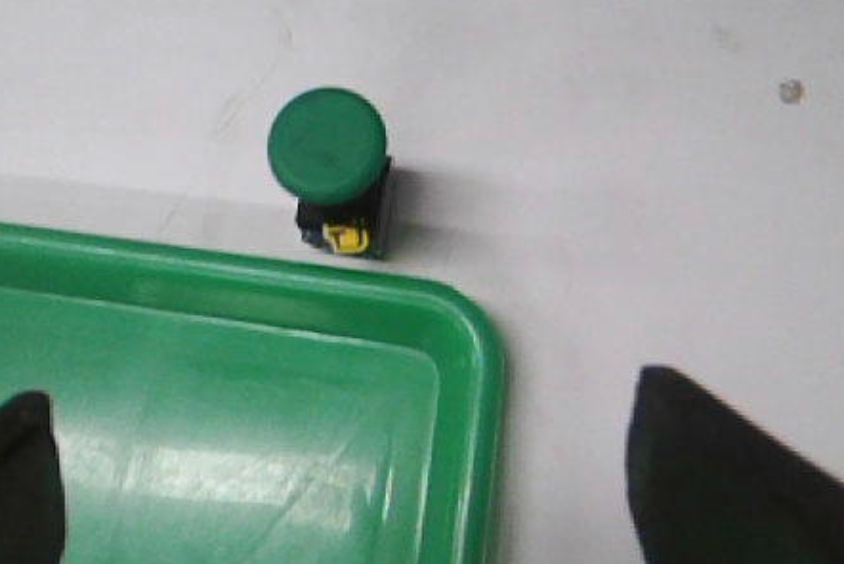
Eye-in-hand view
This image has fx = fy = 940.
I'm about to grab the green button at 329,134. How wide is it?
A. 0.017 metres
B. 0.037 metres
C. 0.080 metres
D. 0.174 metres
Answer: B.
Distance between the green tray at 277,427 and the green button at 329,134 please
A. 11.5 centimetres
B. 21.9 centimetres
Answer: A.
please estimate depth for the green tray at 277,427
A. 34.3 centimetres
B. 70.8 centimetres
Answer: A.
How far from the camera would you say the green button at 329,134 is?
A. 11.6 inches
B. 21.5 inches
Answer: A.
